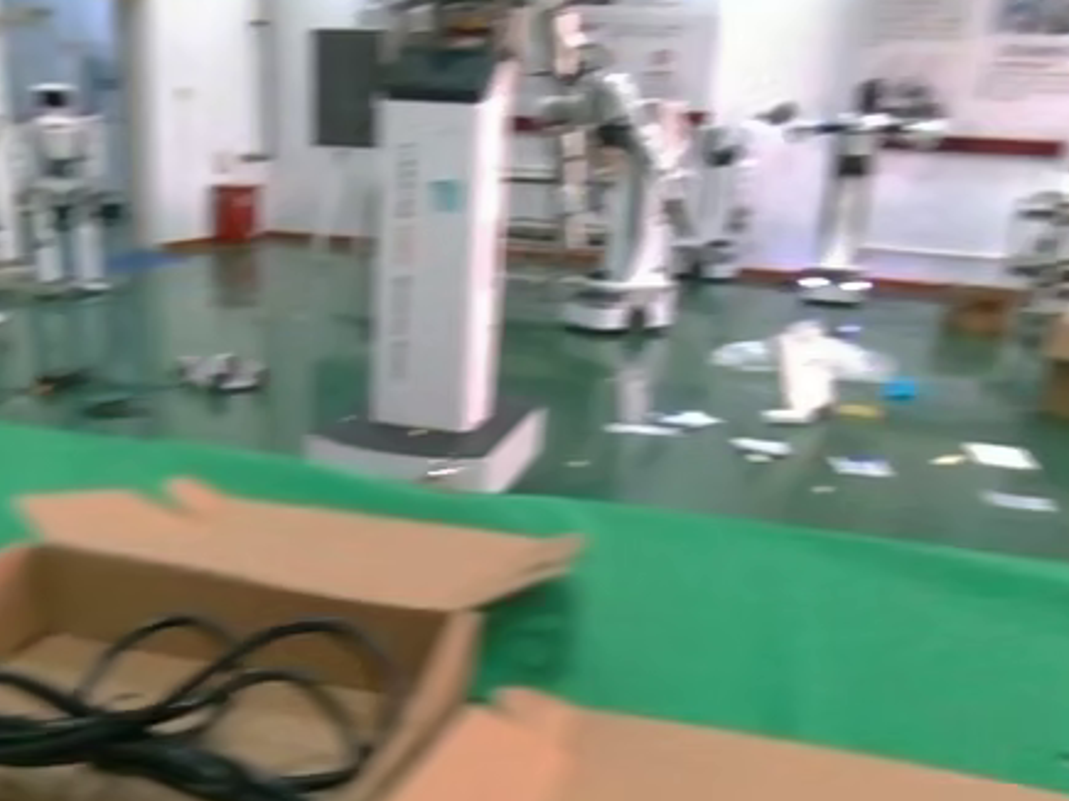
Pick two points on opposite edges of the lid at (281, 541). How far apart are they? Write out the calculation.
Actual span ≈ 30.8 cm
Opposite edges: (15, 502), (543, 580)
Apparent span = √((543 - 15)² + (580 - 502)²) = 534 px
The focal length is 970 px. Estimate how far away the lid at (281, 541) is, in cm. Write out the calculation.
Distance from the camera = focal length × actual span / apparent span = 970 × 30.8 / 534 = 55.9 cm
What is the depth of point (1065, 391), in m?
4.42
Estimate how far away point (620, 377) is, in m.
4.62
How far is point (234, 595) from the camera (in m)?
0.49
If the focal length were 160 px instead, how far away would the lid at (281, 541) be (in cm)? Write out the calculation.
Distance from the camera = focal length × actual span / apparent span = 160 × 30.8 / 534 = 9.2 cm
